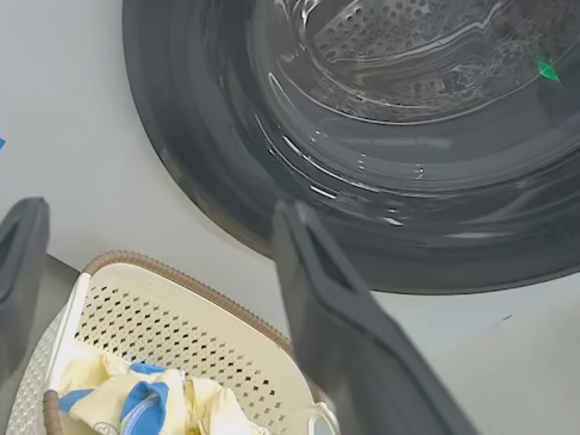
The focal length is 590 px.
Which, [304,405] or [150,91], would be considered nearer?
[150,91]

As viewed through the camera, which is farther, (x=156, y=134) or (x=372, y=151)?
(x=372, y=151)

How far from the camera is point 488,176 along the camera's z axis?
1.814ft

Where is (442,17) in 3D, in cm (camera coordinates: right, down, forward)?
(12.1, -16.0, 48.8)

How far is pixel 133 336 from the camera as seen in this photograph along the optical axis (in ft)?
2.008

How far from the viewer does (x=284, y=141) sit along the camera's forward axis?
1.665ft

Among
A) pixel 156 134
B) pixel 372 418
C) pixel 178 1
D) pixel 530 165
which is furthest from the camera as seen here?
pixel 530 165

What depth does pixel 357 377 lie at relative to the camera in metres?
0.082

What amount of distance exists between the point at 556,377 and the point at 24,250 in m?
1.579

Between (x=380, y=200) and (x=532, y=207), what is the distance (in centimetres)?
11.9

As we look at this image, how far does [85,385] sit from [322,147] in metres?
0.314

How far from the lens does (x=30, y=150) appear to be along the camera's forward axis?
0.511m

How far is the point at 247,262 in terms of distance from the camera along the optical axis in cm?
61.5

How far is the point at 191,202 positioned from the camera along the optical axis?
55.8cm

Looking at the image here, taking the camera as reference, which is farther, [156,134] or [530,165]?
[530,165]

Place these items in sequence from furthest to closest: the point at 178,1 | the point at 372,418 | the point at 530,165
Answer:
the point at 530,165 > the point at 178,1 > the point at 372,418

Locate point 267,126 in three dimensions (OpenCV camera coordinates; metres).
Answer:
(-0.019, -0.075, 0.495)

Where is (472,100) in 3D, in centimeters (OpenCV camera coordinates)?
(15.4, -10.2, 54.3)

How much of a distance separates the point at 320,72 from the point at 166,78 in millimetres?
146

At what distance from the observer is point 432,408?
0.246 ft

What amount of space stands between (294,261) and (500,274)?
19.57 inches

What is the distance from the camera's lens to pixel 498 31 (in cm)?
49.7

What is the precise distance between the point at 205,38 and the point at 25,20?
0.486ft
